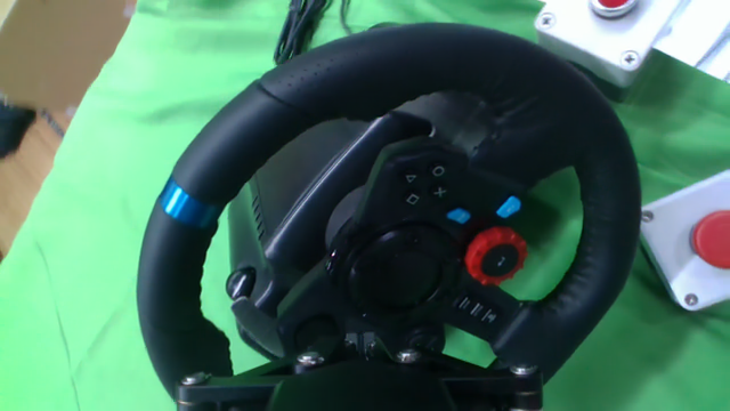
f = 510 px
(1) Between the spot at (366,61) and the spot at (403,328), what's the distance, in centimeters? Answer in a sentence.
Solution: The estimated distance from the spot at (403,328) to the spot at (366,61) is 16.7 centimetres.
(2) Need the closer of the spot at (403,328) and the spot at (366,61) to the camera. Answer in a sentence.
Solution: The nearer to the camera, of the spot at (403,328) and the spot at (366,61), is the spot at (366,61).
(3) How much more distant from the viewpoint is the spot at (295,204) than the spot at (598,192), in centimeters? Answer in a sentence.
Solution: From the viewpoint, the spot at (295,204) is farther than the spot at (598,192) by approximately 5.2 centimetres.
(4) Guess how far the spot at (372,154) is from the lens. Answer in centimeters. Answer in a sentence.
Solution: The range from the camera to the spot at (372,154) is 31.9 centimetres.
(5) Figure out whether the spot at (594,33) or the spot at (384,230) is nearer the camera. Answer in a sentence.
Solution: When the spot at (384,230) and the spot at (594,33) are compared by distance to the camera, the closer is the spot at (384,230).
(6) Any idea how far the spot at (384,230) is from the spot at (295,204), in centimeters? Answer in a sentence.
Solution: Taking depth into account, the spot at (384,230) and the spot at (295,204) are 8.0 centimetres apart.
